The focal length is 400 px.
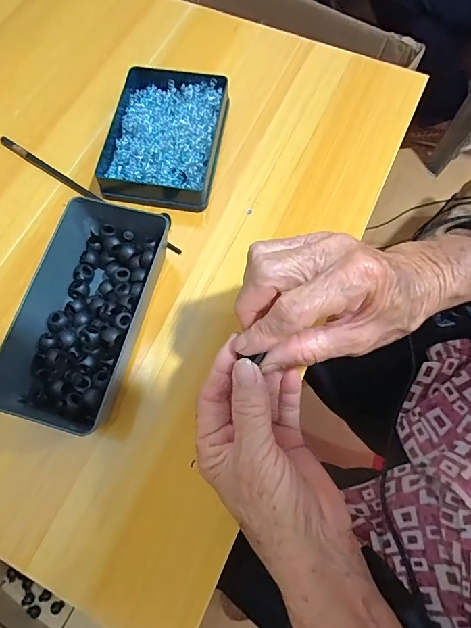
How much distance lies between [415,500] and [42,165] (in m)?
0.470

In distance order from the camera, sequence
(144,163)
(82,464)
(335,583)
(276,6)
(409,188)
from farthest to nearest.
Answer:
(409,188) → (276,6) → (144,163) → (82,464) → (335,583)

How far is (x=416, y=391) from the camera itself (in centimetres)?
41.5

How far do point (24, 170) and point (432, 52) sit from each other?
0.806 meters

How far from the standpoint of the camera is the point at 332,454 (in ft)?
2.558

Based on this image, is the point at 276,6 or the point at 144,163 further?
the point at 276,6

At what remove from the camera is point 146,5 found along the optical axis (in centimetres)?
48.8

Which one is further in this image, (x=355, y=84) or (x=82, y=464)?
(x=355, y=84)

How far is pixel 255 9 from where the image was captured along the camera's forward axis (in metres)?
0.804

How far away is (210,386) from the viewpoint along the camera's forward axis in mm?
253

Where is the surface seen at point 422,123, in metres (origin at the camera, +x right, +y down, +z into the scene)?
(0.437, -0.449, 0.955)

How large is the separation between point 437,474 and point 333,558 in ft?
0.471

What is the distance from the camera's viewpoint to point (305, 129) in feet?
1.390

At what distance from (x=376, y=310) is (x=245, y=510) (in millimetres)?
132

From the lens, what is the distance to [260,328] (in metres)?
0.229

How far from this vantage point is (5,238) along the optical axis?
1.227 feet

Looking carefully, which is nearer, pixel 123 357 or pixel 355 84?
pixel 123 357

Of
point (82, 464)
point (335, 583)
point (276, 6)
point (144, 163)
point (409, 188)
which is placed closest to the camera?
point (335, 583)

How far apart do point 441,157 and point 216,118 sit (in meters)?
0.798

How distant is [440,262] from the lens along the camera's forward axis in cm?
26.7

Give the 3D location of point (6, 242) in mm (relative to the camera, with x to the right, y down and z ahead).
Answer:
(-224, -70, 372)

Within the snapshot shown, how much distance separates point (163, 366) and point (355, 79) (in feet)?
1.264

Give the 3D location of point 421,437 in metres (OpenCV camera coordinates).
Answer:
(0.165, 0.110, 0.369)
